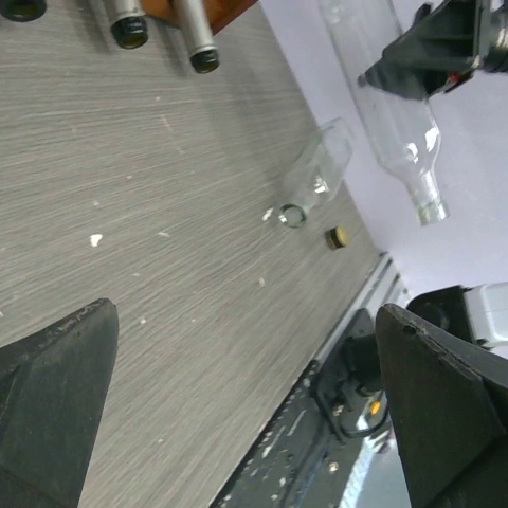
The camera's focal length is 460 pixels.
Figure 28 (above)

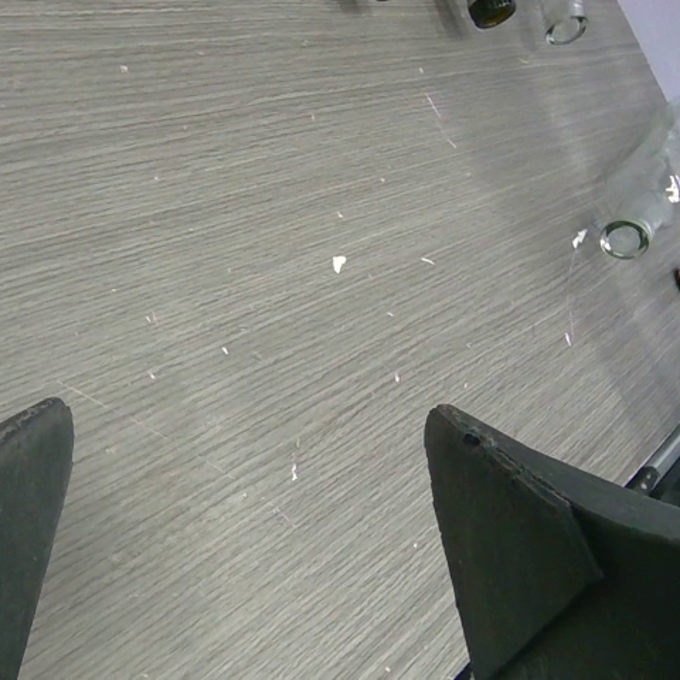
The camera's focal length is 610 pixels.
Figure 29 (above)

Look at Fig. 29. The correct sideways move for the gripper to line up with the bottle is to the right.
